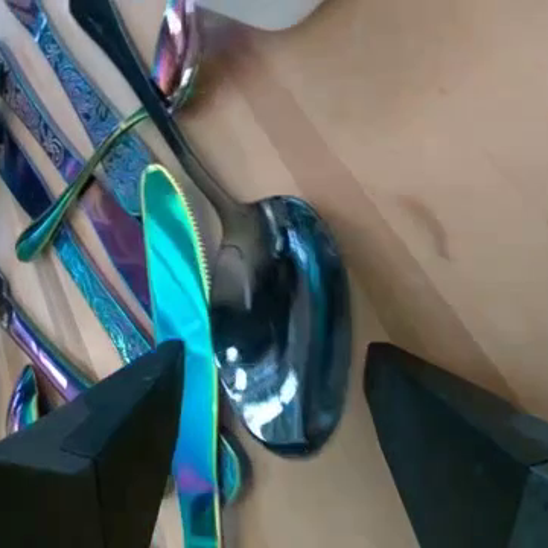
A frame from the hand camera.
Operator: Which side of the large dark spoon at (x=274, y=343) needs a block so the teal-bladed knife at (x=177, y=305) can't slide sideways into it, left or right, from the camera's view?
A) right
B) left
Robot: B)
Operator: Would pushing the teal-bladed knife at (x=177, y=305) to the left, as seen from the camera, move it toward the large dark spoon at (x=274, y=343)?
A) yes
B) no
Robot: B)
